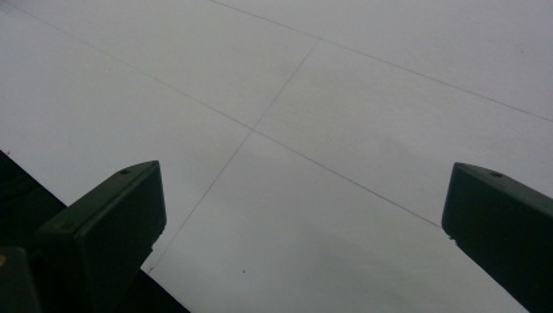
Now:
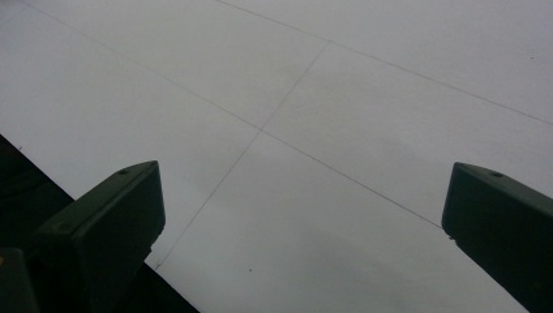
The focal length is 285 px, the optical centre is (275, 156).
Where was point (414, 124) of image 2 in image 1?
[406, 120]
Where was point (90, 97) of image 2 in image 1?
[80, 99]
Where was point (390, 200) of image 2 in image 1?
[384, 197]
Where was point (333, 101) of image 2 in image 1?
[325, 98]
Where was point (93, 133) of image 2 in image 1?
[83, 136]
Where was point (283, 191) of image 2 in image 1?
[276, 190]
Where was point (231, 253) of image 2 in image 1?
[225, 254]
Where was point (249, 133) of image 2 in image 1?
[241, 133]
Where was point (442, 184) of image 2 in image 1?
[435, 180]
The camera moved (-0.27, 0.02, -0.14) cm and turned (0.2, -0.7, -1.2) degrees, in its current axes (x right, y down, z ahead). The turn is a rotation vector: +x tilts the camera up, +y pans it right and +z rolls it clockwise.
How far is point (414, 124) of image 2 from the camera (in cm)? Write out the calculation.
Match in image 1: (406, 120)
Lens distortion: small
Without the rotation = (406, 120) rotated by (-0.2, 0.7, 1.2) degrees = (411, 124)
Disparity in x = 411 - 414 = -3 px, too small to triangulate
Depth: about 18.3 cm
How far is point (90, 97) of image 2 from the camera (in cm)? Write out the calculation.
Match in image 1: (80, 99)
Lens distortion: small
Without the rotation = (80, 99) rotated by (-0.2, 0.7, 1.2) degrees = (86, 96)
Disparity in x = 86 - 90 = -4 px, too small to triangulate
Depth: about 23.2 cm
